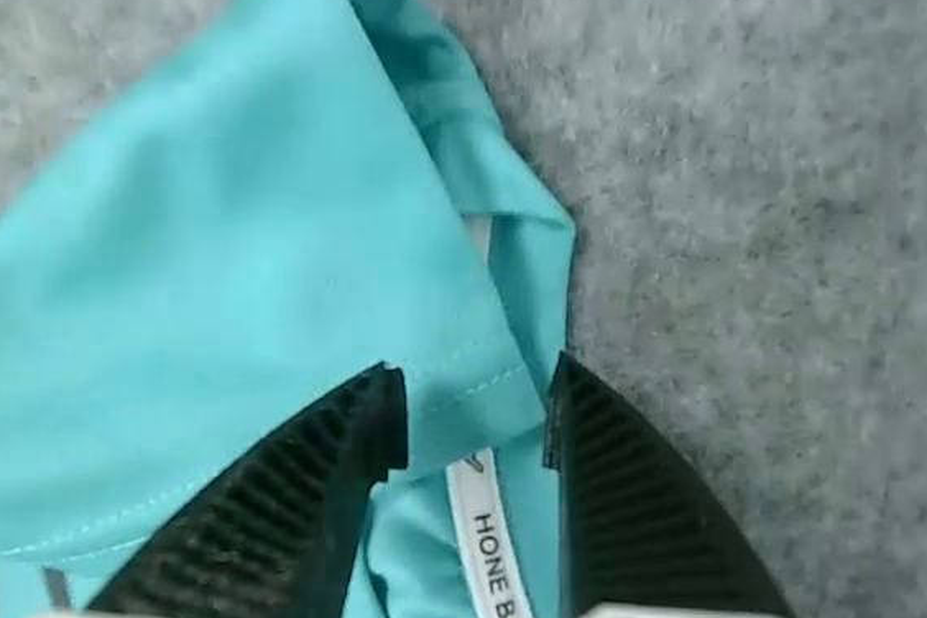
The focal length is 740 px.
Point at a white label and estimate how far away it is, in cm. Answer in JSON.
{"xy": [497, 584], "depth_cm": 14.1}
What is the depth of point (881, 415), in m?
0.133
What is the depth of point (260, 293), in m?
0.143
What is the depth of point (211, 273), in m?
0.145
